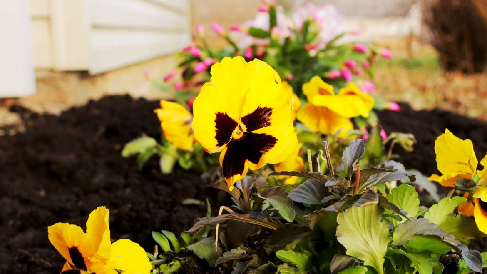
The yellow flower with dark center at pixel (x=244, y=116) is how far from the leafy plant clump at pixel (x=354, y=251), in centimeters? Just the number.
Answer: 9.3
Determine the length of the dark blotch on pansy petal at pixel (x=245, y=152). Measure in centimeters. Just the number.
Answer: 3.1
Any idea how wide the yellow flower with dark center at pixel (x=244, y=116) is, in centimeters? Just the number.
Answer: 6.1
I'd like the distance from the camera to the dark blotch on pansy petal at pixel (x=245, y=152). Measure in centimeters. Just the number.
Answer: 45.2
